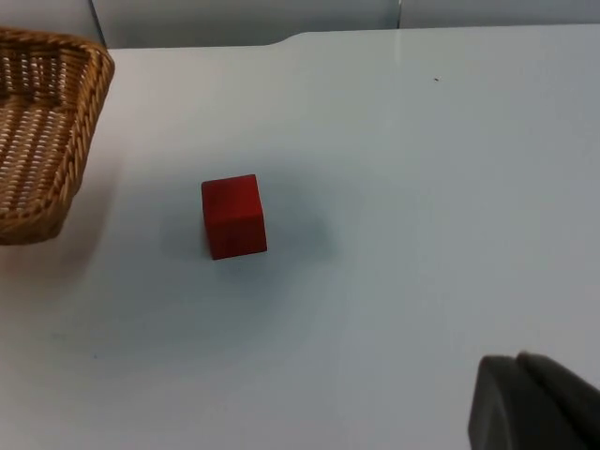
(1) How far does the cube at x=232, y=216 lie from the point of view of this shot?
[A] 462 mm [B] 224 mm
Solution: [A]
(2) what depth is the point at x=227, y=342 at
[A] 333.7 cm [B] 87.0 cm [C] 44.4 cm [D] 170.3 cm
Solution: [C]
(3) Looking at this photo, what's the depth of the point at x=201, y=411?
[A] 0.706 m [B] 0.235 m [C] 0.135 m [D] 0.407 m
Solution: [D]
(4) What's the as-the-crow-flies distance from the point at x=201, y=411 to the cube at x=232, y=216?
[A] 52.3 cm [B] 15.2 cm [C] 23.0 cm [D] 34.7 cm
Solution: [B]
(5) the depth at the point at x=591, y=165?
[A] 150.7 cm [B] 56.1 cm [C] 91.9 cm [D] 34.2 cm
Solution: [B]
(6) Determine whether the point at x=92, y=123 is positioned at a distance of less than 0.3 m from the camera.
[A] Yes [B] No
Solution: [B]
